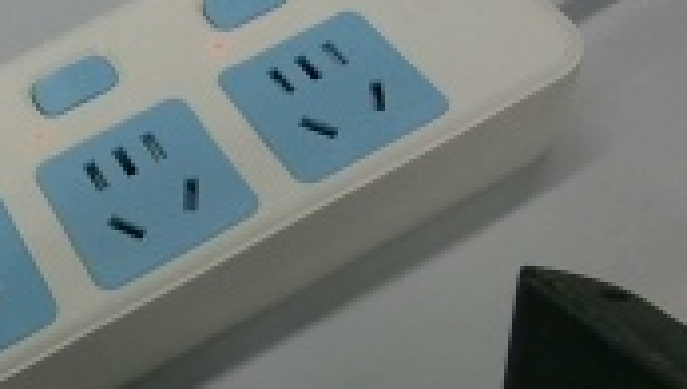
[request] Depth-wise, point (208, 208) or point (399, 271): which comes first?
[reply] Point (208, 208).
[request] what depth is the power strip at (188, 125) at
[reply] 17.1 cm.
[request] Find out if point (426, 172) is farther than 36 cm from the camera
[reply] Nope.
[request] Depth reading at point (470, 144)?
[reply] 17.8 cm.
[request] I want to know how far point (399, 271) is from the power strip at (188, 125).
[reply] 5.5 cm.
[request] What is the true 3D distance from point (470, 144) to point (208, 208)?
[reply] 5.4 cm.
[request] Let me know the depth of point (569, 283).
[reply] 9.8 cm.
[request] At what distance from the camera does point (355, 45) appear?
[reply] 18.5 cm.
